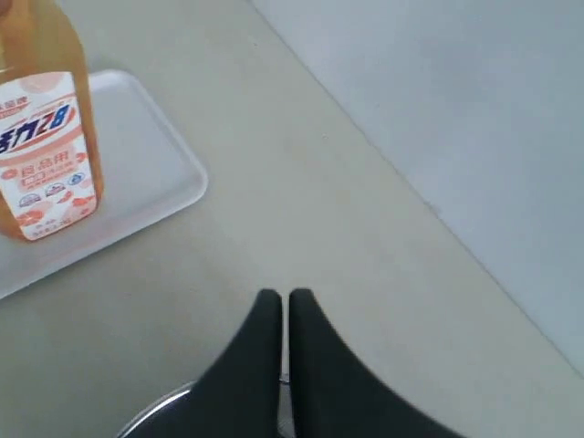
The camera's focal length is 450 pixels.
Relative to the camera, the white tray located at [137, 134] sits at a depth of 0.428 metres.
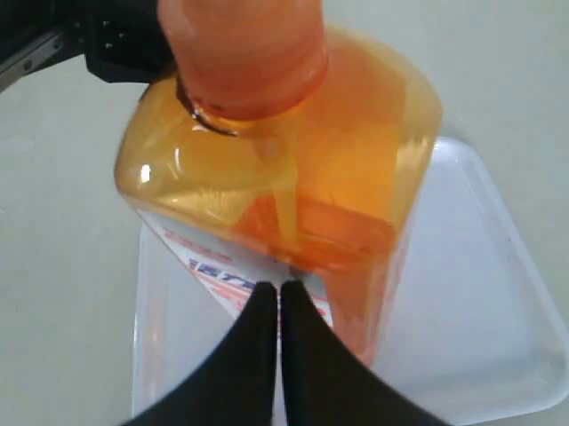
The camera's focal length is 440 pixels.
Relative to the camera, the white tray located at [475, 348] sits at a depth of 0.240 metres.
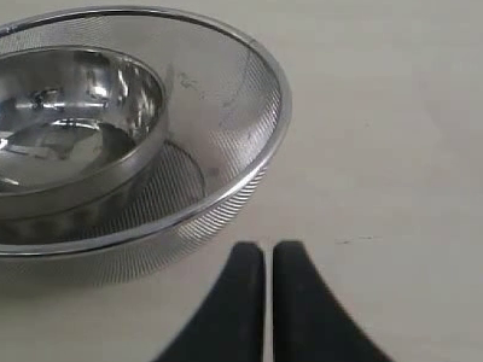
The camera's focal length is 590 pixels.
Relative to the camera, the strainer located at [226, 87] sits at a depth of 0.361 metres.
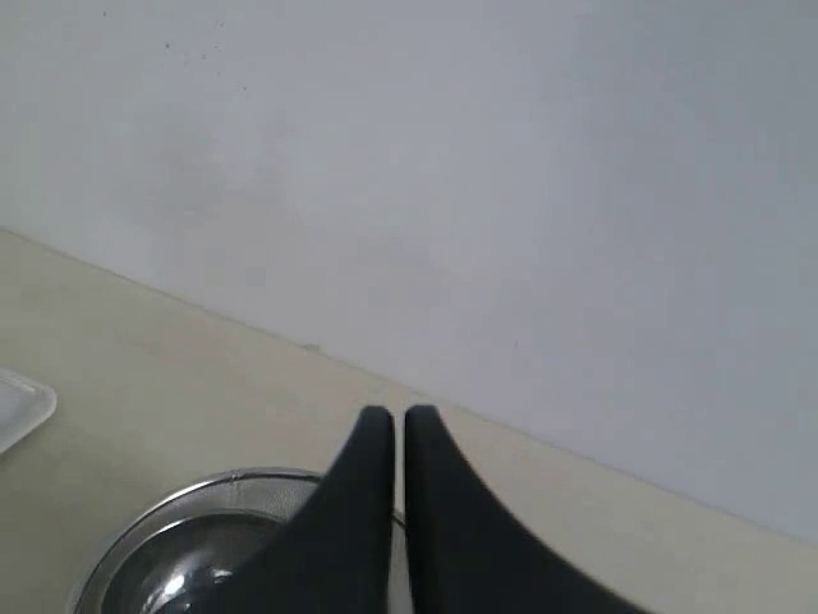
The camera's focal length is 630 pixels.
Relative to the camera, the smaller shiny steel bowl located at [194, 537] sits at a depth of 0.357 metres.
